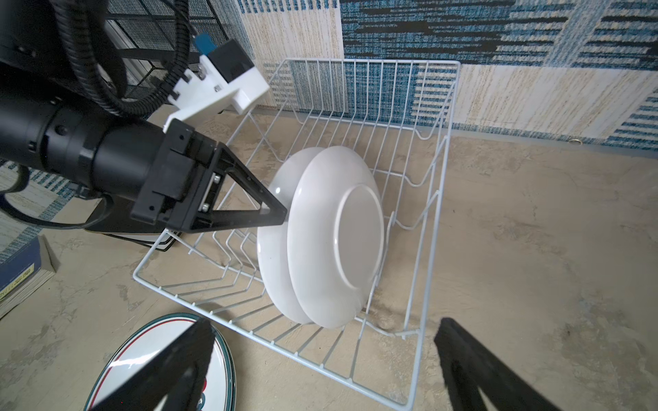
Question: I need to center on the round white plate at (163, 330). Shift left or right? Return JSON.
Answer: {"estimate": "left"}

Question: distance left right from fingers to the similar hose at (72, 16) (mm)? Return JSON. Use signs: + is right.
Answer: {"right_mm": -121}

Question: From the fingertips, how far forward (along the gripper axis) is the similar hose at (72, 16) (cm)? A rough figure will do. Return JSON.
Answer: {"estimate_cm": 8}

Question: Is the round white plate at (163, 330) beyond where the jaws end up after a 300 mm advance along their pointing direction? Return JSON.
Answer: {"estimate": false}

